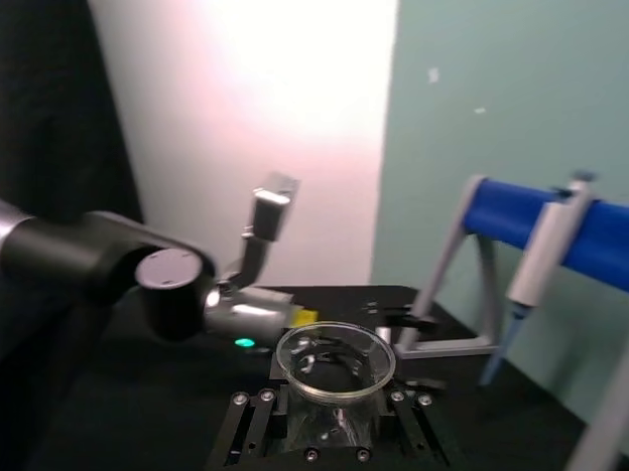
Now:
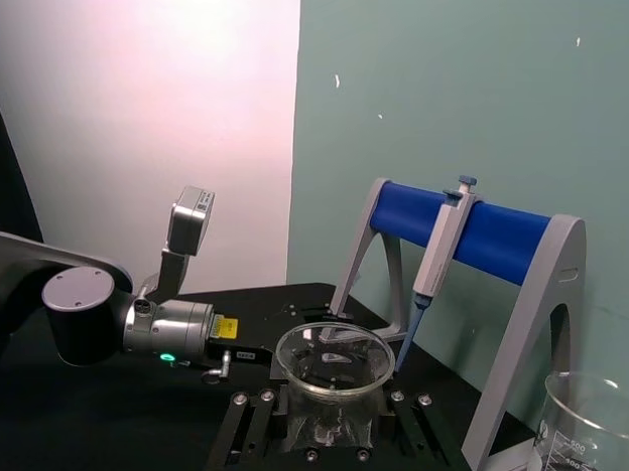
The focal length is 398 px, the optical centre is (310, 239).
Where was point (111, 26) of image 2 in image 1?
[215, 29]
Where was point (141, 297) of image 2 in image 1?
[223, 280]
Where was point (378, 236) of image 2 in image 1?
[472, 237]
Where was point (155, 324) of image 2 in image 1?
[235, 308]
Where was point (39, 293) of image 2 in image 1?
[136, 270]
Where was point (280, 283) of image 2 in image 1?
[362, 283]
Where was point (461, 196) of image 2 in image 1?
[575, 194]
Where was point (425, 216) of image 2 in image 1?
[529, 216]
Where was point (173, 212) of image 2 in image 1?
[256, 197]
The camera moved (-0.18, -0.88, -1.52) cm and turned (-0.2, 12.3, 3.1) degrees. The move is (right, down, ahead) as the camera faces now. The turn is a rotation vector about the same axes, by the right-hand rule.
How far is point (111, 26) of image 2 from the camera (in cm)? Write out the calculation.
Match in image 1: (215, 29)
Lens distortion: small
Corrected for the turn = (215, 29) rotated by (0.2, -12.3, -3.1) degrees = (105, 18)
Shift in y = 18 − 26 = -8 px, too small to triangulate
Estimated depth ≈ 85.8 cm
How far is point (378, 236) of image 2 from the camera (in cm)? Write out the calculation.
Match in image 1: (472, 237)
Lens distortion: small
Corrected for the turn = (472, 237) rotated by (0.2, -12.3, -3.1) degrees = (379, 230)
Shift in y = 230 − 236 = -6 px, too small to triangulate
Estimated depth ≈ 76.7 cm
